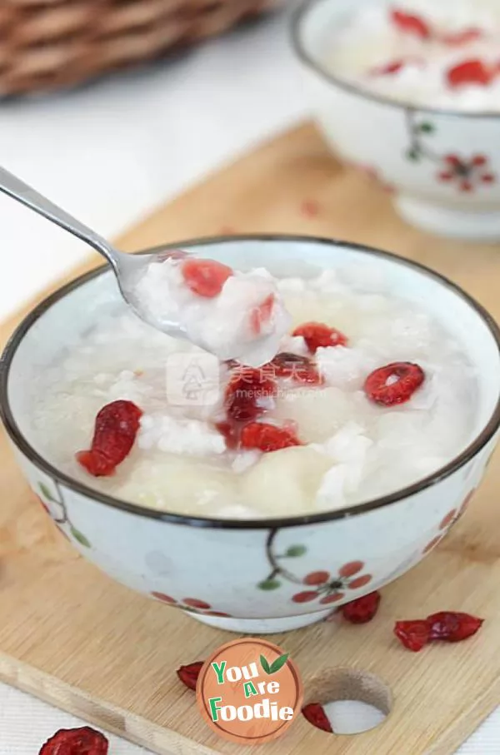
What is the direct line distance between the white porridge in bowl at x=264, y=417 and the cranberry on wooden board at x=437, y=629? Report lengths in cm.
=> 6.3
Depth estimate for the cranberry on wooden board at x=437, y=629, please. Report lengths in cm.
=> 44.3
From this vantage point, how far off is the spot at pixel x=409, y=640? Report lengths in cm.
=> 44.2
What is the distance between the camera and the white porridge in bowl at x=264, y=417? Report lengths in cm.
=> 44.1
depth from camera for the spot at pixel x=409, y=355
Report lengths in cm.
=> 46.6
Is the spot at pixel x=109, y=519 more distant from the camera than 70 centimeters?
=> No.
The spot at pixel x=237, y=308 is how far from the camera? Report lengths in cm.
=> 44.4
